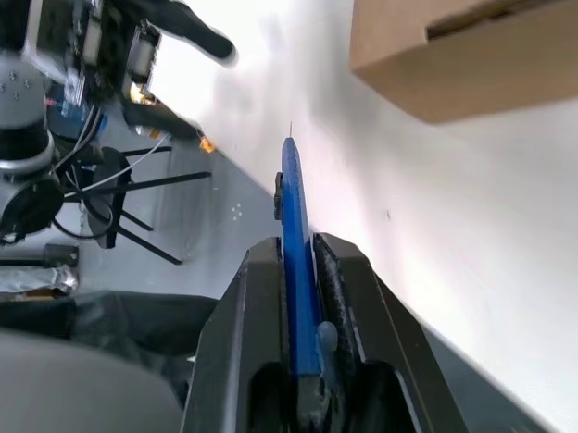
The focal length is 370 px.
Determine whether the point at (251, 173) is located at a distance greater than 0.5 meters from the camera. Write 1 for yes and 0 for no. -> 0
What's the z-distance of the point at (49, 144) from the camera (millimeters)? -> approx. 322 millimeters
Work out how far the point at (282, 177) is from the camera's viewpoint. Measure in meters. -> approx. 0.120 meters
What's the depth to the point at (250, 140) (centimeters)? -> approx. 26.4 centimeters
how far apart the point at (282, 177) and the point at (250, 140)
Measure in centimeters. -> approx. 15.2 centimeters
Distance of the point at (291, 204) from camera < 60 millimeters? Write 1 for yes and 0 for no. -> 0
